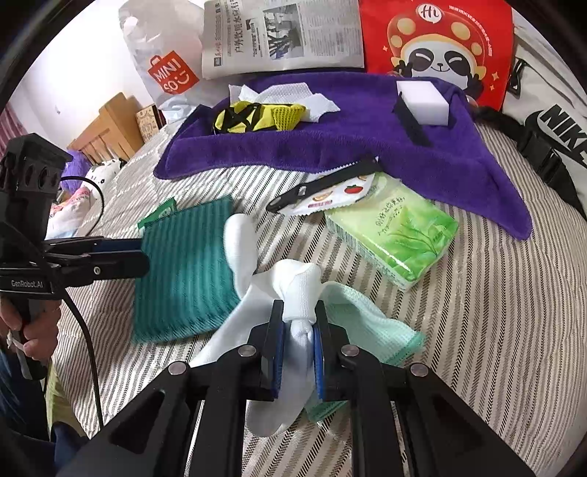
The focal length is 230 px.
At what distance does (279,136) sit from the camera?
17.6 centimetres

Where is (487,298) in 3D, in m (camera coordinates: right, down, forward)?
(0.124, 0.032, 0.107)

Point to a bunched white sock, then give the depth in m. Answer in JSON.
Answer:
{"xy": [299, 286], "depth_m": 0.102}

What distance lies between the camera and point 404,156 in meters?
0.14

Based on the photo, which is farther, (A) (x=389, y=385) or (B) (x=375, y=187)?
(B) (x=375, y=187)

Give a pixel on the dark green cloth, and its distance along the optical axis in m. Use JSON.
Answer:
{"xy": [186, 270], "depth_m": 0.140}

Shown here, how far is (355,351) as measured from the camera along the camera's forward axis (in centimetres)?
7.7

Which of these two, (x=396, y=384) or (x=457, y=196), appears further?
(x=457, y=196)

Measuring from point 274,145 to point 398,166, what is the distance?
10.5 cm

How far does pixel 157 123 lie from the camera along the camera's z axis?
0.60 meters

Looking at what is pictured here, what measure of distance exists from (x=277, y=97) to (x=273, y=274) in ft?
0.88

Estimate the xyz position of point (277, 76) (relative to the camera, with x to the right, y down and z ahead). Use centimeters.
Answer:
(-3.4, -28.9, 29.3)

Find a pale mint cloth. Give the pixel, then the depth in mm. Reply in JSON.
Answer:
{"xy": [367, 322], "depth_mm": 106}

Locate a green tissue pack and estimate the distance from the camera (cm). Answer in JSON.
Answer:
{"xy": [400, 235], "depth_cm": 11.7}

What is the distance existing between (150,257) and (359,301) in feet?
0.52

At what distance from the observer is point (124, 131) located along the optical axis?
1.921ft

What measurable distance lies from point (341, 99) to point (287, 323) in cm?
30.2

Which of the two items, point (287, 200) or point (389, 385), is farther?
point (287, 200)

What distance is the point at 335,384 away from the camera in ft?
0.21

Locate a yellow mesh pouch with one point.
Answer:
[257,115]

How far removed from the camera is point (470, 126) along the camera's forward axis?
15.1 centimetres

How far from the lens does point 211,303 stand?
124mm

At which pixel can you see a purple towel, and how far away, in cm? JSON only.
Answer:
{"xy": [331, 136], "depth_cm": 16.0}
